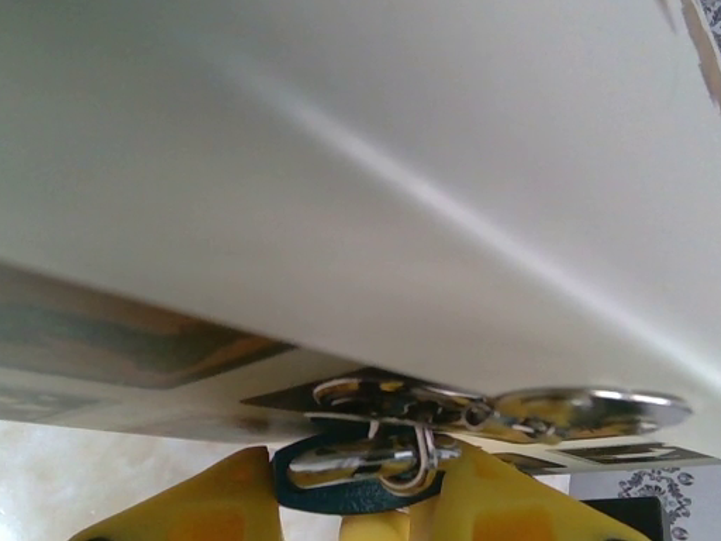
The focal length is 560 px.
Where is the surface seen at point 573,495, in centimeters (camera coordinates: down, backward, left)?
(26.1, -64.2, -24.8)

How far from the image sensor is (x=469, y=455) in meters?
0.084

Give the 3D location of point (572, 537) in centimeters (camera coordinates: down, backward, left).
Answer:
(3.1, -6.3, -2.4)

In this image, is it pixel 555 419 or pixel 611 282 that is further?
pixel 555 419

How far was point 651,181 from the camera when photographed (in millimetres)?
62

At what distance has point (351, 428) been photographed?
84 mm

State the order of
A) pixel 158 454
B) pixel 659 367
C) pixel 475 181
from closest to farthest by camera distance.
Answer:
pixel 475 181 → pixel 659 367 → pixel 158 454

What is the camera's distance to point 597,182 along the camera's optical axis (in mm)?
55

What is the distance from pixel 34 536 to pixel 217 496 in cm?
11.2

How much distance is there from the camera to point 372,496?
0.081 meters

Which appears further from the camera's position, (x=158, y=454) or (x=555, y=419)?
(x=158, y=454)

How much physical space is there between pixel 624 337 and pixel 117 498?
0.163 meters

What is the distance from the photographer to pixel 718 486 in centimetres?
56.4

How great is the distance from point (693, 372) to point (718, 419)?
0.021m

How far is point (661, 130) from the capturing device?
0.213 feet

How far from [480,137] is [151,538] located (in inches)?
2.21

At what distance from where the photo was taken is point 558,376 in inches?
2.68
